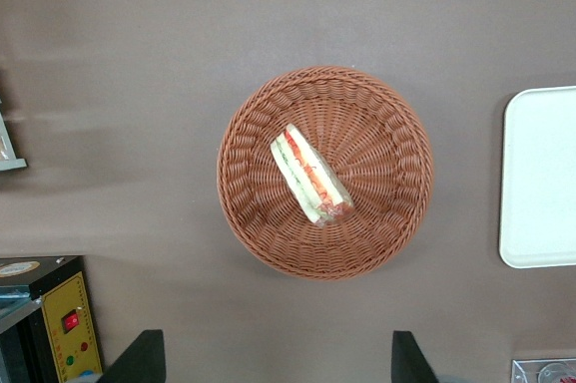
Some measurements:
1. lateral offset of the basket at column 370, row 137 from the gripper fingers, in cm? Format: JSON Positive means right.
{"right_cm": 10.0}
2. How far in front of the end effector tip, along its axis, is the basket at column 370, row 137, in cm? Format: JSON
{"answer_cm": 40.6}
